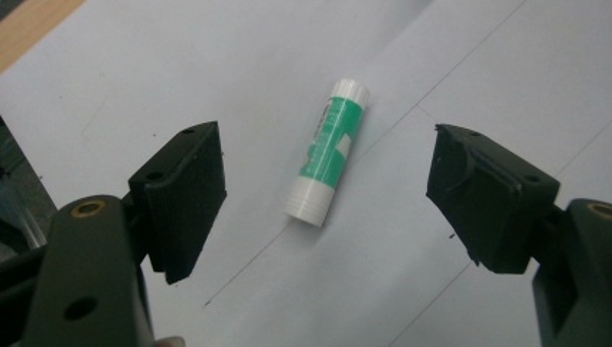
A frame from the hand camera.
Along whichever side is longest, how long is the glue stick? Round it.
The physical length of the glue stick comes to roughly 0.09 m.
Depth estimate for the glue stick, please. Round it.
The glue stick sits 0.19 m from the camera.
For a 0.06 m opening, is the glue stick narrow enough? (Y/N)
Y
